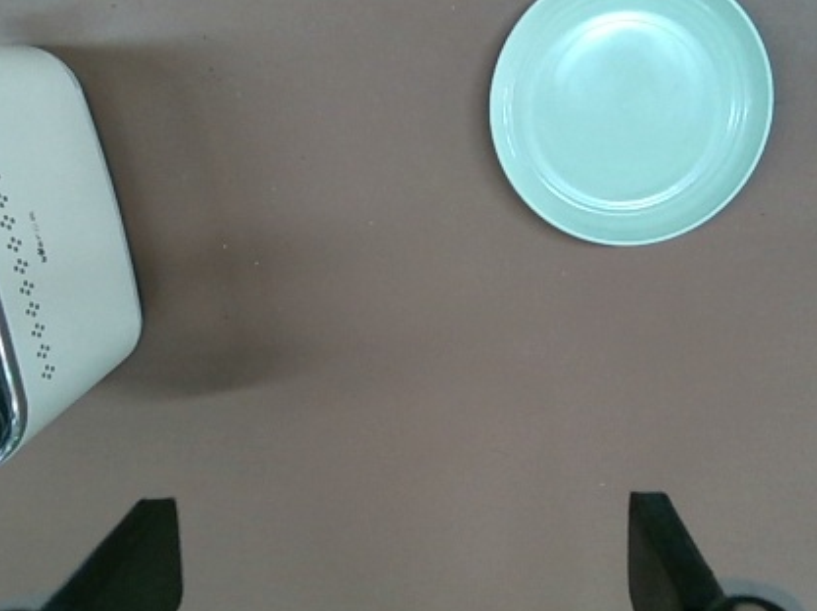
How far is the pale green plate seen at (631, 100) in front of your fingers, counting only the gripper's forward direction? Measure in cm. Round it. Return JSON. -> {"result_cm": 39}
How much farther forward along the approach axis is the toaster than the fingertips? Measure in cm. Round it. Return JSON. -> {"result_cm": 28}
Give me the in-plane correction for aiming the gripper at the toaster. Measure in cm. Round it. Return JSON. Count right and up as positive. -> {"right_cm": -24, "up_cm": 2}
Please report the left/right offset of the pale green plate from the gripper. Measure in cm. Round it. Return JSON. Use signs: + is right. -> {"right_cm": 14}
